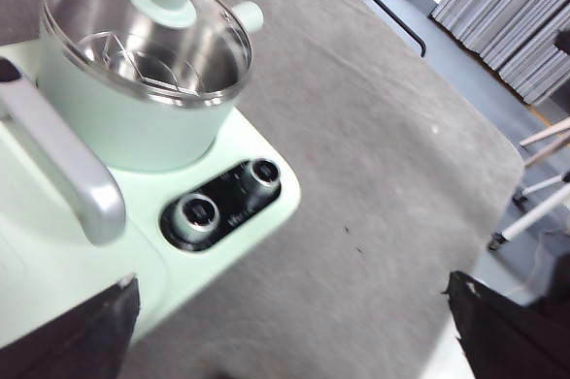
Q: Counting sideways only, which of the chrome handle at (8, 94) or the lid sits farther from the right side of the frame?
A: the chrome handle
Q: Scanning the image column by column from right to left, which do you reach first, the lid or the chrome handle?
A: the lid
